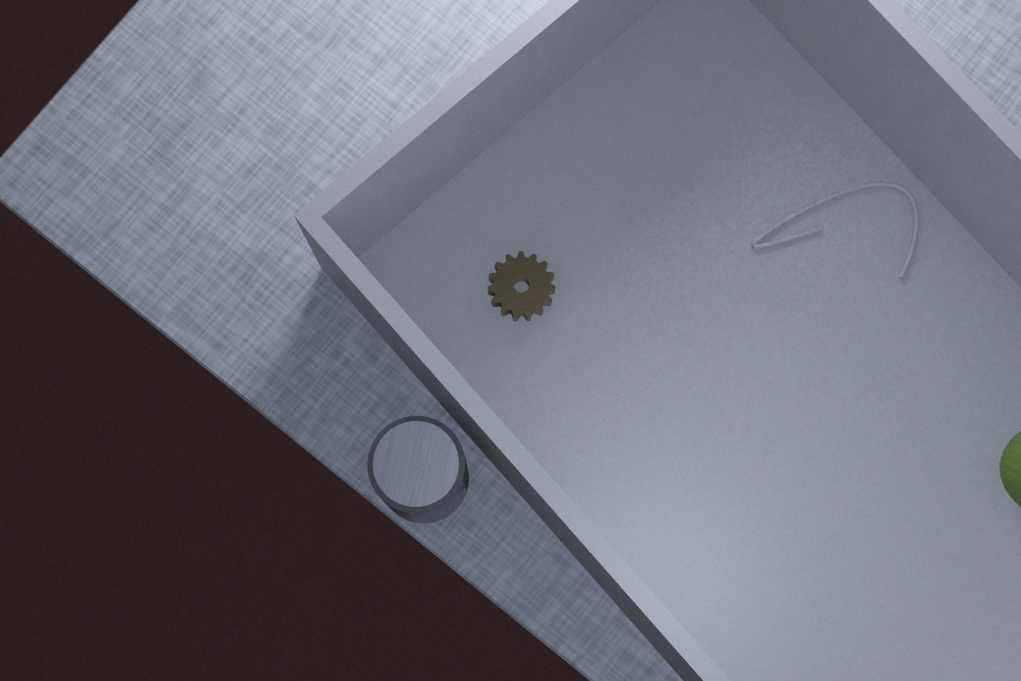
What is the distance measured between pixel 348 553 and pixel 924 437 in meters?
1.06

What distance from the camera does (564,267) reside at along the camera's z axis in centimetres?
129.5

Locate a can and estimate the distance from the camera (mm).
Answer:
[419,469], 1150 mm

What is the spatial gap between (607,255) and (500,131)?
4.88 inches

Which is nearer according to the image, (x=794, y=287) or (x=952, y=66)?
(x=952, y=66)

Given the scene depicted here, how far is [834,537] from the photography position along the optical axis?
1.26 metres

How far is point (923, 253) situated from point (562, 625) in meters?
0.39

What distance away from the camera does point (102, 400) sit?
220.7 cm

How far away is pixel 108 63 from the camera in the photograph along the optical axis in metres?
1.32

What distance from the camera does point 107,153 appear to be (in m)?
1.31

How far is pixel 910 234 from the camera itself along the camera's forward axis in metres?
1.30

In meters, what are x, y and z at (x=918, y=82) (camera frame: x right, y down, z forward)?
(0.282, -0.178, 1.182)

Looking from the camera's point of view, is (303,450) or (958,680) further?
(303,450)

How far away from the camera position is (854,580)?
1256mm

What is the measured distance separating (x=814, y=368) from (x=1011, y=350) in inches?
5.84

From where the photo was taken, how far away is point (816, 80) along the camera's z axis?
1.32 meters

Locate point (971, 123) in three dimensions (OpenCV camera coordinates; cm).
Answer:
(31.2, -14.7, 116.0)

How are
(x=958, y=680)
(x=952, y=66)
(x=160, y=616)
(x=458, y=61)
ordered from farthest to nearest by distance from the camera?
(x=160, y=616) → (x=458, y=61) → (x=958, y=680) → (x=952, y=66)
